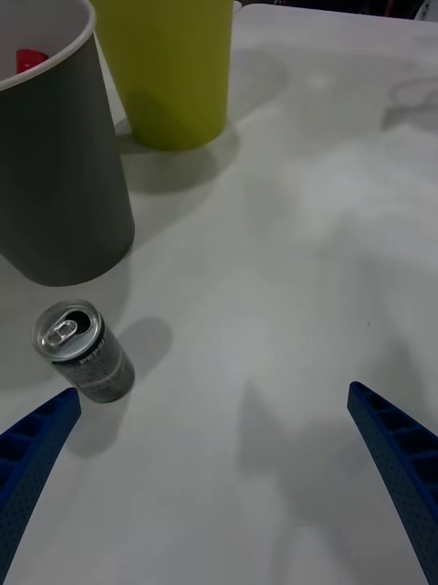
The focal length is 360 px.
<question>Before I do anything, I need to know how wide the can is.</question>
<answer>Around 50 millimeters</answer>
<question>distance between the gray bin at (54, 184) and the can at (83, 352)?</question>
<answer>Around 145 millimeters</answer>
